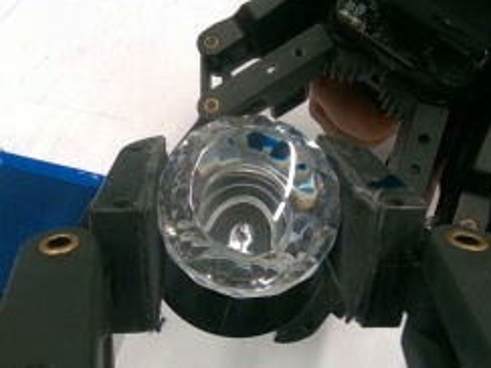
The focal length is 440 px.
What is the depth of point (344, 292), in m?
0.095
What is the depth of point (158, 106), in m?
0.289
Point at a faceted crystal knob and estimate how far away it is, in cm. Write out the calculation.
Pixel: (249, 197)
Edge pixels: (248, 118), (248, 296)
Size in pixels = 296 - 118 = 178 px
Physical size ≈ 4.0 cm
Depth = focal length × physical size / size in pixels = 440 × 4.0 / 178 = 9.9 cm
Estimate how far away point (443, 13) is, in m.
0.116
